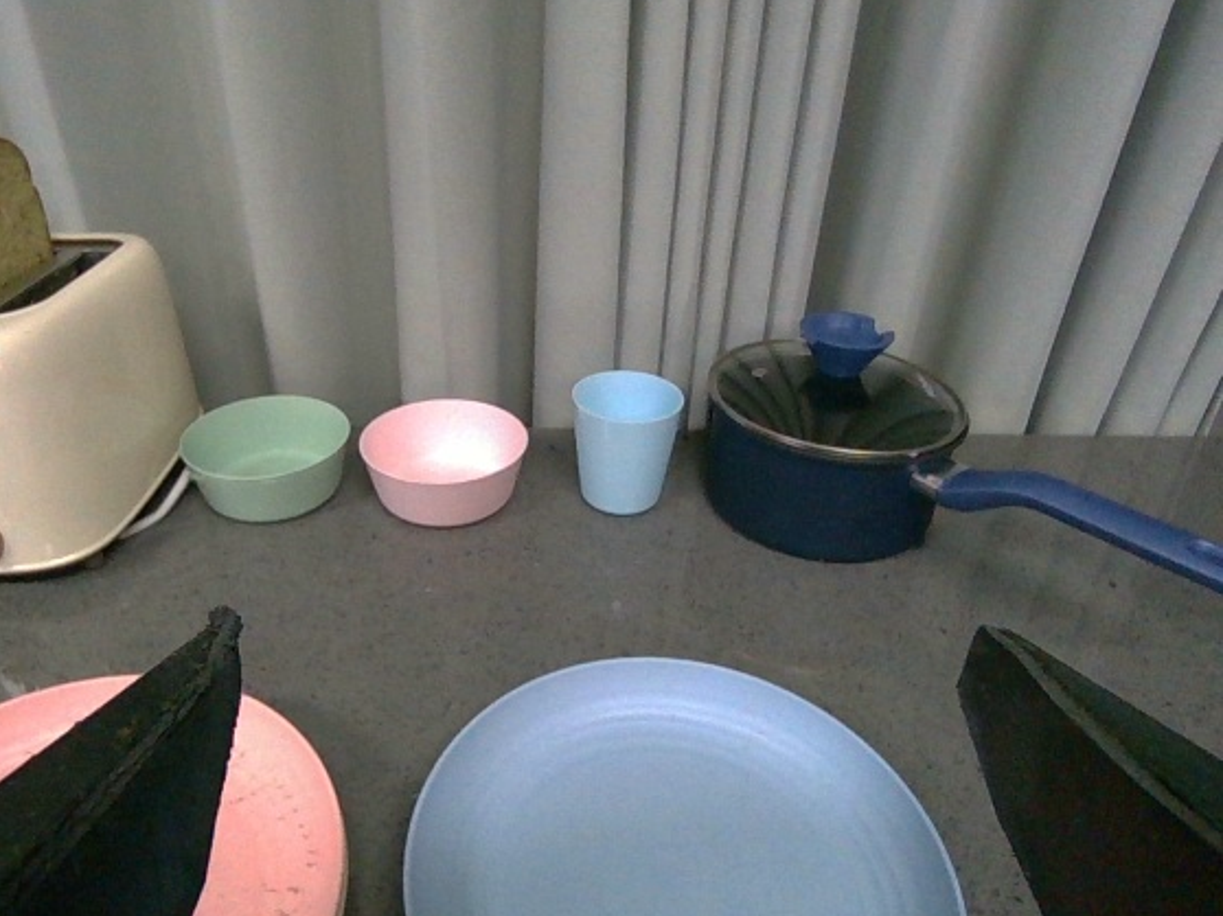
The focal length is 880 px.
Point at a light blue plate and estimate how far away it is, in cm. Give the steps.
Location: (636, 816)
Opposite edges: (415, 814), (923, 814)
Span in the image = 923 - 415 = 508 px
Actual span ~ 22.1 cm
Depth = focal length * actual span / span in the image = 880 * 22.1 / 508 = 38.3 cm
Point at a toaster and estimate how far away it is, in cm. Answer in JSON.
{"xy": [23, 421], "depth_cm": 48.4}
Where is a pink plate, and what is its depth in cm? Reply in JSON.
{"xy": [275, 882], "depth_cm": 35.9}
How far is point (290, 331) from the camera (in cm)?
67.0
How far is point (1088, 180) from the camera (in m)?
0.60
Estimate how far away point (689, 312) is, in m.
0.66
